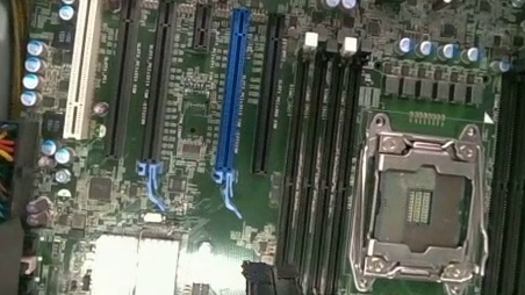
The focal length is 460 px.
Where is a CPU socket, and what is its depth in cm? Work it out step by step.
Location: (417, 203)
Endpoints: (415, 278), (426, 136)
Size in pixels = √((426 − 415)² + (278 − 136)²) = 142 px
Real size ≈ 8.2 cm
Distance = focal length × real size ÷ size in pixels = 460 × 8.2 ÷ 142 = 26.6 cm
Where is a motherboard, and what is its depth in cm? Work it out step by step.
Location: (239, 99)
Endpoints: (42, 136), (499, 162)
Size in pixels = √((499 − 42)² + (162 − 136)²) = 458 px
Real size ≈ 26.3 cm
Distance = focal length × real size ÷ size in pixels = 460 × 26.3 ÷ 458 = 26.4 cm
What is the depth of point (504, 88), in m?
0.27
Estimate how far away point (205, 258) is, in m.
0.26
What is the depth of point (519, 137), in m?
0.27
